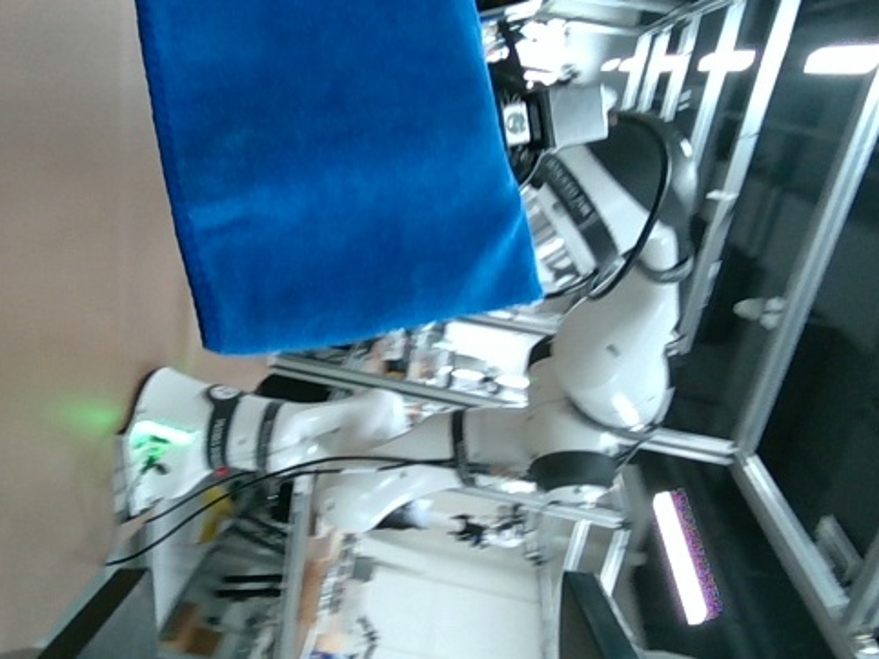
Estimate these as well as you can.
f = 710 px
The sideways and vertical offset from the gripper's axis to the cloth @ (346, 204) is 4 millimetres to the left and 97 millimetres up.
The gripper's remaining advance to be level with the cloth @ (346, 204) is 22 millimetres.
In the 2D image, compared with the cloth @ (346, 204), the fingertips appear lower.
